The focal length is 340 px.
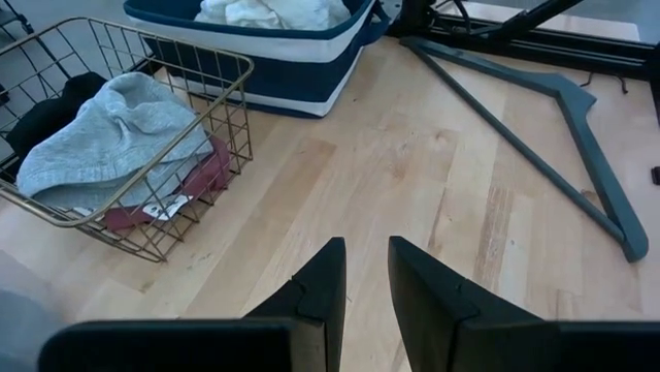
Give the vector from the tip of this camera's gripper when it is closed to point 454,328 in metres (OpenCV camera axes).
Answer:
(0.011, 0.006, -0.051)

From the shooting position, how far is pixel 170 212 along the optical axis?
320 mm

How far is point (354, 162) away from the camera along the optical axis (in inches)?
16.16

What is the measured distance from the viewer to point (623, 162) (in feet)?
1.29

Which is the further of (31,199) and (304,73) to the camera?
(304,73)

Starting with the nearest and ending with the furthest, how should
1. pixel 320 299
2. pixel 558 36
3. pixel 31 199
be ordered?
pixel 320 299 → pixel 31 199 → pixel 558 36

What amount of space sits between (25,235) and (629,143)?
71.9 centimetres

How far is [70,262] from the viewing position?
13.36 inches

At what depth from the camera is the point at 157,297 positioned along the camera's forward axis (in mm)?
314

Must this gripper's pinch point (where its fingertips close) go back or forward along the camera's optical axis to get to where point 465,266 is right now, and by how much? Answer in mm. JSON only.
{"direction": "forward", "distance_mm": 212}

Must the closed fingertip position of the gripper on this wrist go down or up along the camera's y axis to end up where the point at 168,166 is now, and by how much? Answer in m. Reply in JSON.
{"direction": "up", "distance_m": 0.042}

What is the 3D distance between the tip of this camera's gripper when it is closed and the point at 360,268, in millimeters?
223

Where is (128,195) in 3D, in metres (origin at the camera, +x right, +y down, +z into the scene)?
(-0.198, 0.006, 0.322)

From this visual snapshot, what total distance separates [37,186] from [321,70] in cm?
29.4

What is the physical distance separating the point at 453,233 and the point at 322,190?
0.15 meters

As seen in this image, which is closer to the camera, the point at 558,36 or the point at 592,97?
the point at 592,97

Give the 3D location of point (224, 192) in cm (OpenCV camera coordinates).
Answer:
(-12.6, 0.4, 38.9)

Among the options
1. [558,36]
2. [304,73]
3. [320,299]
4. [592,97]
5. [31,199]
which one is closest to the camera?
[320,299]

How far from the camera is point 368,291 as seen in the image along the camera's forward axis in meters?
0.31

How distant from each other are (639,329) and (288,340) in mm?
37

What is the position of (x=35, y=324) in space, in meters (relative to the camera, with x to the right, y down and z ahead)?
(-0.267, 0.122, 0.298)

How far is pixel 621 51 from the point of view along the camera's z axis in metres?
0.51

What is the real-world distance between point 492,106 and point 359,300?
0.34 meters

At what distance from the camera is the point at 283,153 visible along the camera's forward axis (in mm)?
424

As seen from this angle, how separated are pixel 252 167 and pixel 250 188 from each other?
0.03 metres

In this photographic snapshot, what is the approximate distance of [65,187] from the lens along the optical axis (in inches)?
11.77
